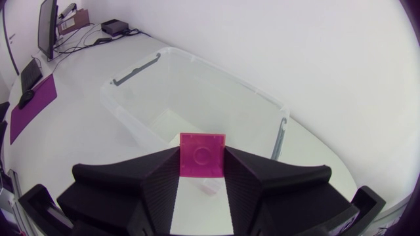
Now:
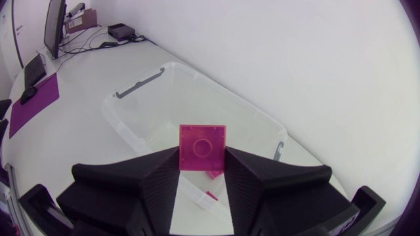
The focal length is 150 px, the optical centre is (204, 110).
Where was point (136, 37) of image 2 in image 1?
[130, 30]
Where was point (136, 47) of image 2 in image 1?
[130, 40]
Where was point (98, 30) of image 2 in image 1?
[91, 28]
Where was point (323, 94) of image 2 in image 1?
[321, 73]
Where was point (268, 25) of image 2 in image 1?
[261, 7]
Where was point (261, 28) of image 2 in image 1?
[255, 11]
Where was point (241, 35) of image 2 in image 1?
[236, 19]
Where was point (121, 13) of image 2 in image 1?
[113, 10]
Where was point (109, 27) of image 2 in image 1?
[102, 24]
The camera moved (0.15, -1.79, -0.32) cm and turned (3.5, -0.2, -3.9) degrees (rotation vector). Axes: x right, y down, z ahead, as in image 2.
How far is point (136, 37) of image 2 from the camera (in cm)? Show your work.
Same point in image 1: (130, 30)
Lens distortion: too large to triangulate
Depth by eye: about 75.8 cm
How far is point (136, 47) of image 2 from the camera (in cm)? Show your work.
Same point in image 1: (130, 40)
Lens distortion: too large to triangulate
Depth by eye: about 69.5 cm
